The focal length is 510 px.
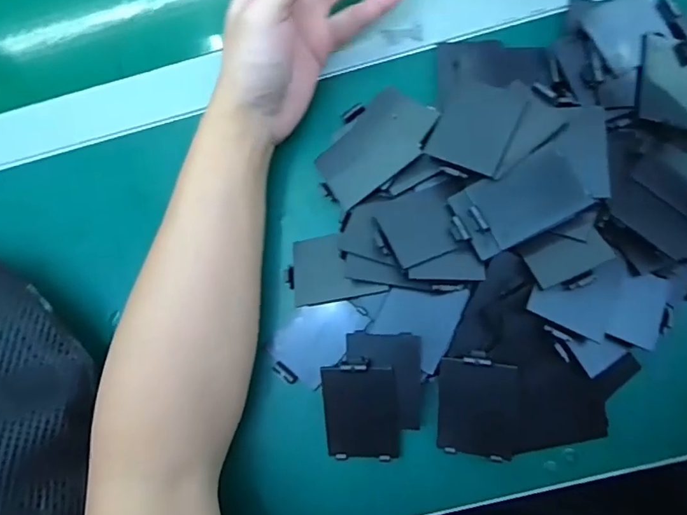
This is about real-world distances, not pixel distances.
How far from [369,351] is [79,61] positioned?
0.89 m

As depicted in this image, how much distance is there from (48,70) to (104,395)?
83.0 cm

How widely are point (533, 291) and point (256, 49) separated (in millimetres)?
211

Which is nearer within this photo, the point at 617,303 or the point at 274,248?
the point at 617,303

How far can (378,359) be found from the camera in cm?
30.9

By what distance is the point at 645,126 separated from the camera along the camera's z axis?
12.50 inches

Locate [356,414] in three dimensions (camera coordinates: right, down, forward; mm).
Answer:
(8, 98, 318)

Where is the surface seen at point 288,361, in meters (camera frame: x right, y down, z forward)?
(-0.036, 0.068, 0.335)

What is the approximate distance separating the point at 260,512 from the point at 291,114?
25.1 cm

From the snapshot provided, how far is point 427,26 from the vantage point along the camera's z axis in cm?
34.9

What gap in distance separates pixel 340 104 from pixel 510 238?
0.15m

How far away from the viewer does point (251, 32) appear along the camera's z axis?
28.2 centimetres

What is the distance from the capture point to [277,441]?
1.074 ft

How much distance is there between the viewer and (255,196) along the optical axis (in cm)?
32.1

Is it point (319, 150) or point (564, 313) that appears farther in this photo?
point (319, 150)

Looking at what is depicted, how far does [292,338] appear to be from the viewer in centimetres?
33.7

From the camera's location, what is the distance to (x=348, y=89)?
0.34 meters

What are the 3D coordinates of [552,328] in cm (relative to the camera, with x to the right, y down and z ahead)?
(12.0, 4.1, 28.7)

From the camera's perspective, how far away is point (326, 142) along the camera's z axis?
344 mm

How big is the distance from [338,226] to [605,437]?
0.693 feet
